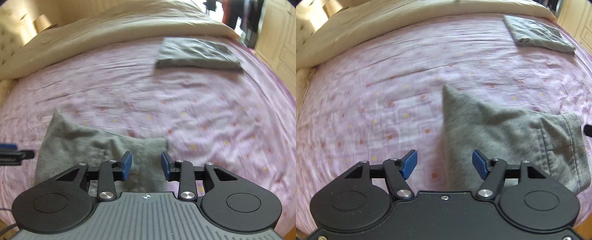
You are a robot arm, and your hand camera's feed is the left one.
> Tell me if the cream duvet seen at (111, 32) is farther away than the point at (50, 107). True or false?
True
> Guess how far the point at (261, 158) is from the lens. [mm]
213 millimetres
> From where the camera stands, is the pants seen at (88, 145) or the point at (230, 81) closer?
The pants seen at (88, 145)
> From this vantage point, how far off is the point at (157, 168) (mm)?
213 millimetres
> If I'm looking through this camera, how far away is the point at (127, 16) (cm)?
77.6 centimetres
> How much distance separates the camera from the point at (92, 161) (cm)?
22.7 centimetres
